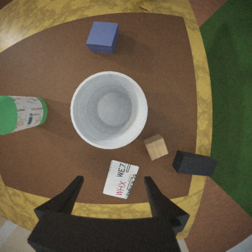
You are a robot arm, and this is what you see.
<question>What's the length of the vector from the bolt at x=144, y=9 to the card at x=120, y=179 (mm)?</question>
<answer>Close to 358 mm.</answer>
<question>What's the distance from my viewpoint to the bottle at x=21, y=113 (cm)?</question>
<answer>I'd estimate 14.3 cm.</answer>
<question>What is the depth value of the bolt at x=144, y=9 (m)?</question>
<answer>0.183 m.</answer>
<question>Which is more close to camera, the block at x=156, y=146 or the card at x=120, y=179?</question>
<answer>Should be the block.</answer>
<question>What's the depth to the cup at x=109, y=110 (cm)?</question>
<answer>21.5 cm, roughly.</answer>
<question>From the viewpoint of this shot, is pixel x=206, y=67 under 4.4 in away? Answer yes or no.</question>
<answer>no</answer>
